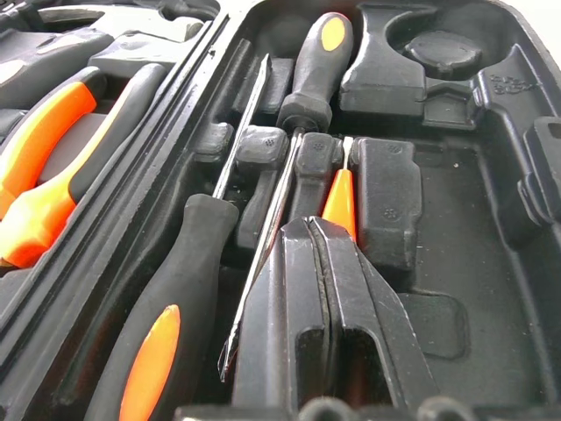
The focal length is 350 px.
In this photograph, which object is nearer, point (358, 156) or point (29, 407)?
point (29, 407)

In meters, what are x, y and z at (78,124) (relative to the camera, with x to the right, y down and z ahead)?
(-0.087, -0.038, 0.147)

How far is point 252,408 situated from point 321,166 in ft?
0.280

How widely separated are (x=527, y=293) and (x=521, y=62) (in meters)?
0.101

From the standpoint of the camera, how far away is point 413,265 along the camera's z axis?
10.2cm

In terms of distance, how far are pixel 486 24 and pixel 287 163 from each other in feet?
0.442

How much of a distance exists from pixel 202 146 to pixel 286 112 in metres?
0.036

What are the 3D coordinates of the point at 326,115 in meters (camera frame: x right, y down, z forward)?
(0.018, -0.038, 0.135)

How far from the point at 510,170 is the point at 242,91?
11.3 cm

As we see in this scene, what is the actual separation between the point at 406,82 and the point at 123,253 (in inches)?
5.01

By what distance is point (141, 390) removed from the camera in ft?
0.254

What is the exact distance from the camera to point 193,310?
90 millimetres

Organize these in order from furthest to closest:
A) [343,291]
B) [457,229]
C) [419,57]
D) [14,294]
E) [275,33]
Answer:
[275,33] > [419,57] > [457,229] > [14,294] > [343,291]

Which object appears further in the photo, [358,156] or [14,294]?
[358,156]

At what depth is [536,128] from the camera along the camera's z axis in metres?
0.116

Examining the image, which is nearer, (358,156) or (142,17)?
(358,156)

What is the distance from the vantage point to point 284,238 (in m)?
0.085

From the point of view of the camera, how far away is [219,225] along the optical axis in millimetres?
108

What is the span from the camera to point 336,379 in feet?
0.198

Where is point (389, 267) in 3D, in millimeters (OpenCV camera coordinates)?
(32, 16, 102)

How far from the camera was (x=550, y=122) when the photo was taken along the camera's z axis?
11.7 centimetres

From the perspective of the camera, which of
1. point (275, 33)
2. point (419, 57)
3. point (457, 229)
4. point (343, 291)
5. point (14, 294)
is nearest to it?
point (343, 291)

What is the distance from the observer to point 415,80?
14.5 cm
